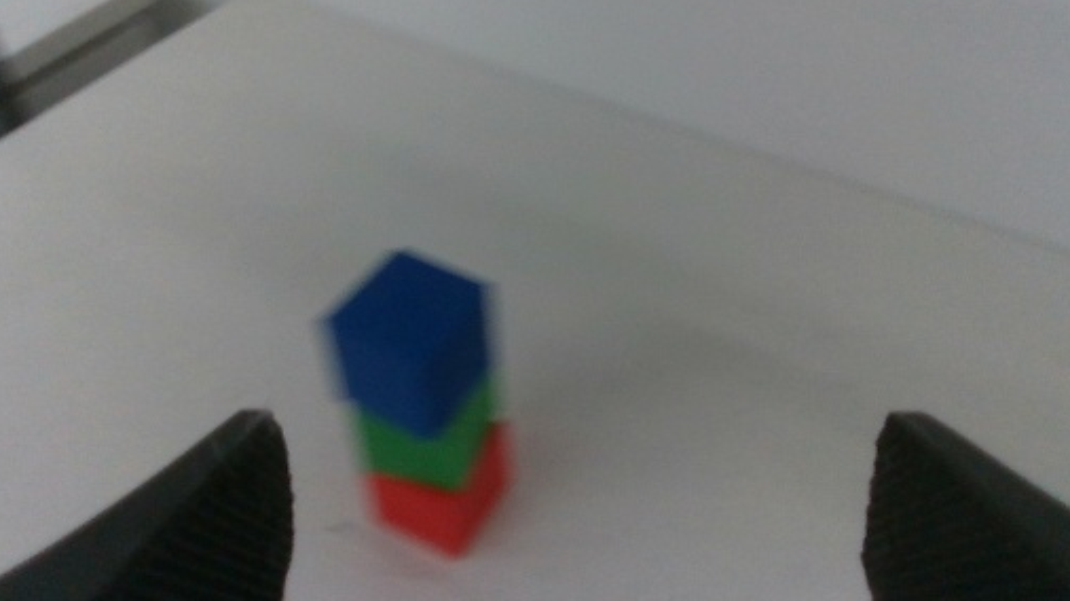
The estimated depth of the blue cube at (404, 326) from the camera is 37.2cm.
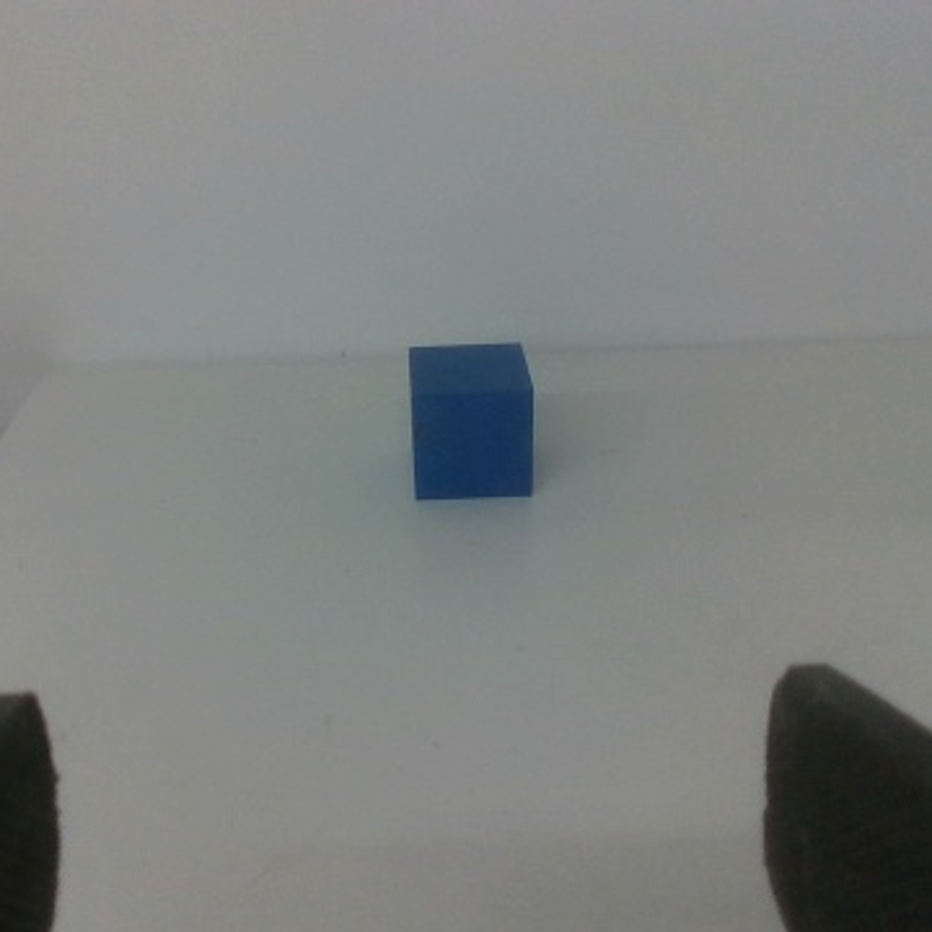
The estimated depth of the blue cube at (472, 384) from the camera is 48.6cm.
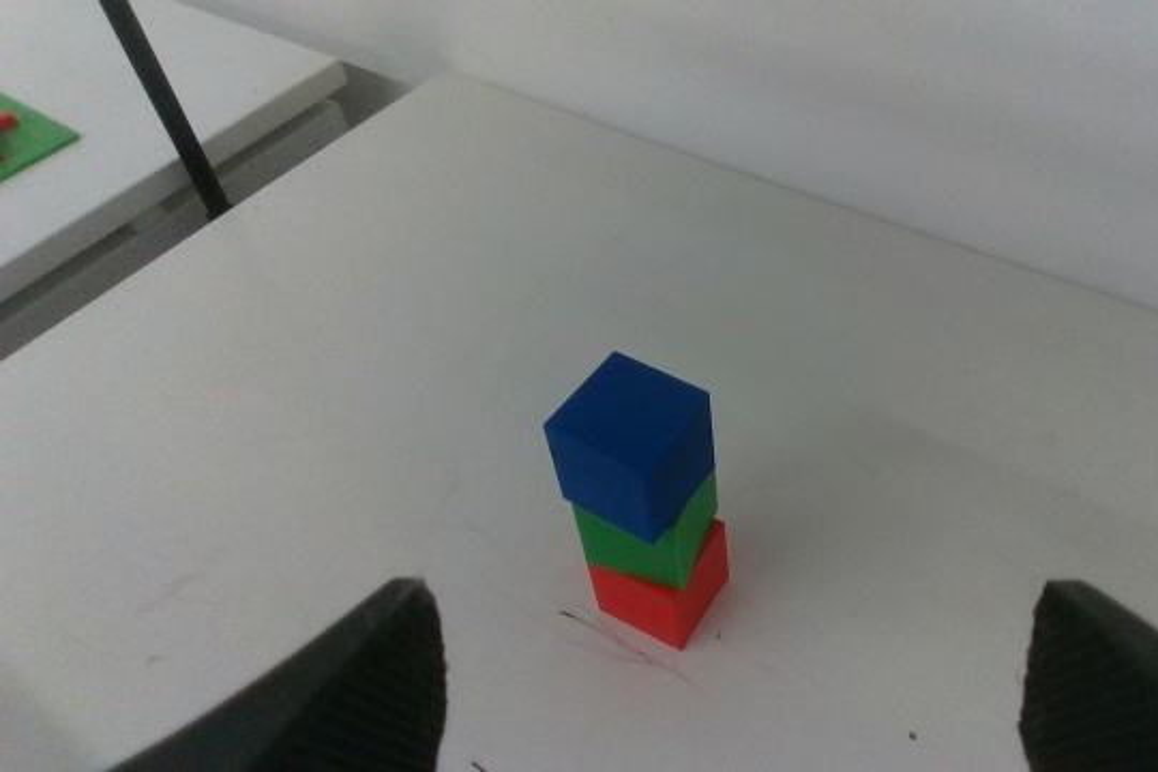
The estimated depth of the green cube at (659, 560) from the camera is 43.1cm.
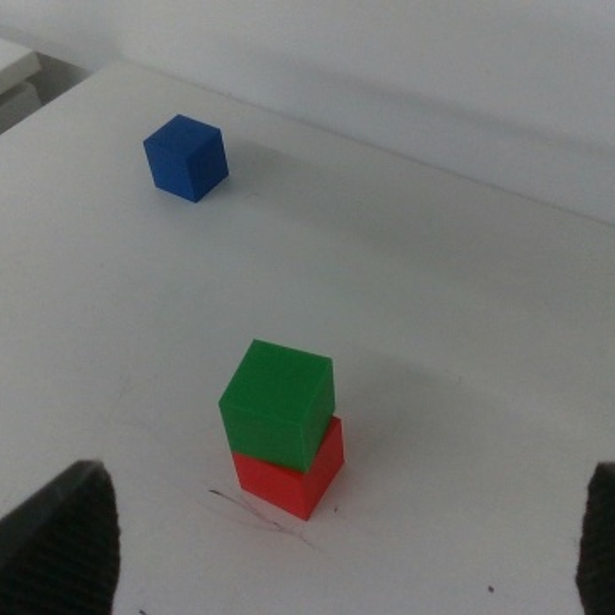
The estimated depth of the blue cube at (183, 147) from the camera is 68.4cm.
